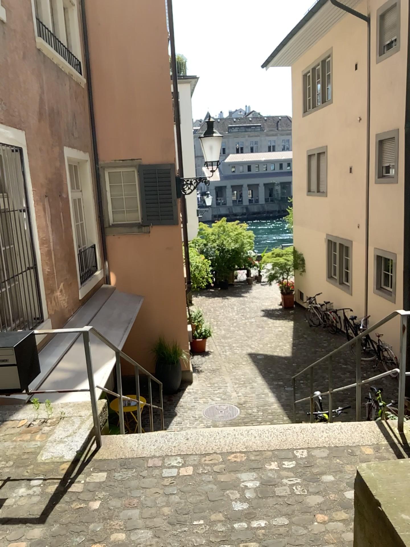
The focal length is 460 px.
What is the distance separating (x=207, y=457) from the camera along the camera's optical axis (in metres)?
3.08

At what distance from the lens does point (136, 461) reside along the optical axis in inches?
121

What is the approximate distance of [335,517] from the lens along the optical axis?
8.06 ft

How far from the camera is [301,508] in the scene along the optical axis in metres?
2.54

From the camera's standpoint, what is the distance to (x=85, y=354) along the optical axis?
319cm

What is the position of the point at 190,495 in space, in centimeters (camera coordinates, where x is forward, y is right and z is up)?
(271, -9, -133)

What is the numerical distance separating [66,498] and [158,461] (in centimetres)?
61

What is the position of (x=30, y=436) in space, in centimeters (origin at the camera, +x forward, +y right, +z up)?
(347, -134, -125)

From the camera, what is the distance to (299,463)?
9.71 feet

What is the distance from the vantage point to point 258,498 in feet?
8.72

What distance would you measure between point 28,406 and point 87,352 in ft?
4.01

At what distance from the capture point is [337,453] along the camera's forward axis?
120 inches

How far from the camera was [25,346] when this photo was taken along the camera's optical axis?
2.96m

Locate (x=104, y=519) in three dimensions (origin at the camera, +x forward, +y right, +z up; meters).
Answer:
(2.57, -0.57, -1.39)
